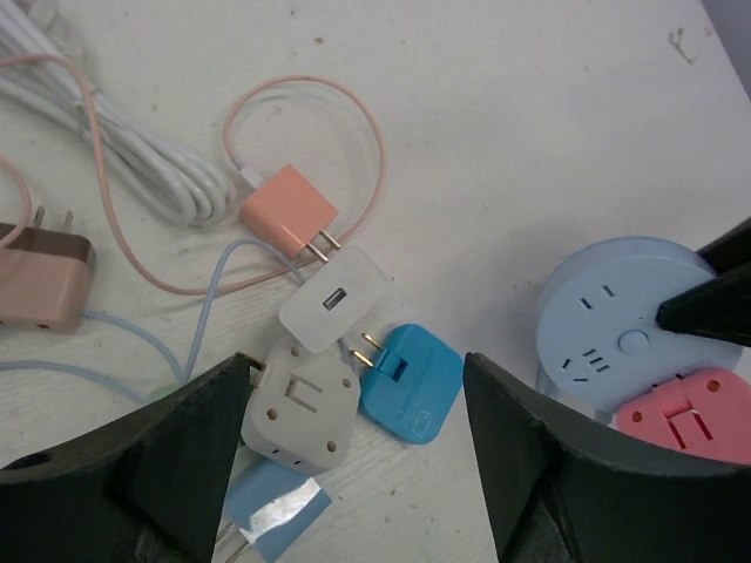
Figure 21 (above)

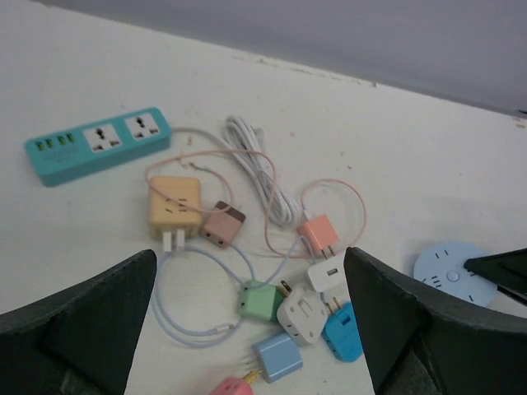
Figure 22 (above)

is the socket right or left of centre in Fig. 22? left
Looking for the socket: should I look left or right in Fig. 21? right
